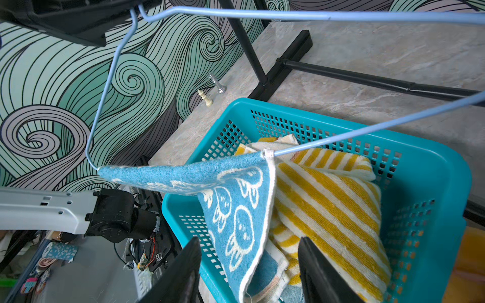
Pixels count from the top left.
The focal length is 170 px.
| side shift to align with the striped towel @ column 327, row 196 | 83 mm to the right |
| remaining stroke from fingertips to the striped towel | 77 mm |
| jaw tip to the teal basket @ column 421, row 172 distance | 216 mm |
